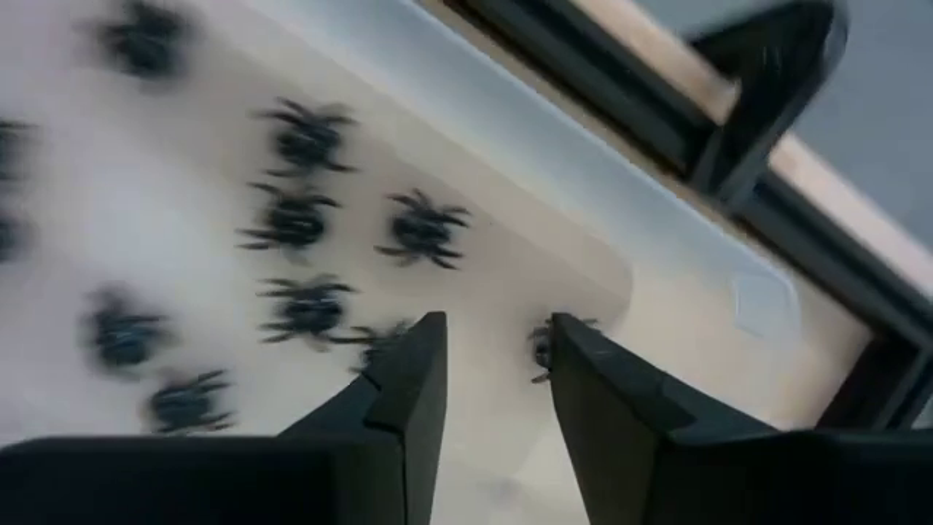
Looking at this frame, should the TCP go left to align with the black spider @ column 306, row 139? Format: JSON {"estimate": true}
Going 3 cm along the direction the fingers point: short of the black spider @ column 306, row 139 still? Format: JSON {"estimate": true}
